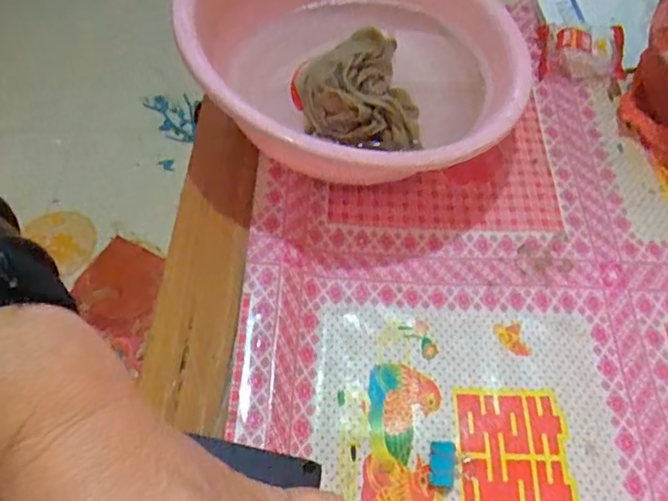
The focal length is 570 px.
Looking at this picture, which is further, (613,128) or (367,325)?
(613,128)

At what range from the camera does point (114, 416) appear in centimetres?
17.2

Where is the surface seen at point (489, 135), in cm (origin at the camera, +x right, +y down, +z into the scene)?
(13.6, -10.1, 50.0)

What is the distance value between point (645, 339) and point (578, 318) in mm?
58

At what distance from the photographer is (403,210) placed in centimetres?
57.2

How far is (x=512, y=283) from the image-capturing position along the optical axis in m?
0.526

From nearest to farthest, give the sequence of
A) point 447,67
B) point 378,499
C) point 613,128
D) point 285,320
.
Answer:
point 378,499, point 285,320, point 613,128, point 447,67

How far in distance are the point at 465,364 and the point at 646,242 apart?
225 millimetres

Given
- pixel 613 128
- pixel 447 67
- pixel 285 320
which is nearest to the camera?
pixel 285 320

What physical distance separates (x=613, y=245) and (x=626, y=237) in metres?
0.018

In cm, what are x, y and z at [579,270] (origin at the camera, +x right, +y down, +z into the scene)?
(23.0, 1.8, 53.4)

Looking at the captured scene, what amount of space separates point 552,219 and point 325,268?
0.759 ft

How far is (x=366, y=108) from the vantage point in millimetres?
530

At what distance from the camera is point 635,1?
71.0 centimetres

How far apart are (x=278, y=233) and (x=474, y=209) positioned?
199 millimetres

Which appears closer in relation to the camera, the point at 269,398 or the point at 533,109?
the point at 269,398

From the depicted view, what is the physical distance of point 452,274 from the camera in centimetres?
53.4

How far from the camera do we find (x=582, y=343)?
49.5 cm

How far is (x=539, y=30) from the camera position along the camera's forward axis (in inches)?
27.97

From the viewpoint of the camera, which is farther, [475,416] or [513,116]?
[513,116]

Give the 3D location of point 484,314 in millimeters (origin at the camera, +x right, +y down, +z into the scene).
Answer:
(134, 57, 509)

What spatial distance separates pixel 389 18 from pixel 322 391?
443 mm

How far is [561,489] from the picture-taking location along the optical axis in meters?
0.431
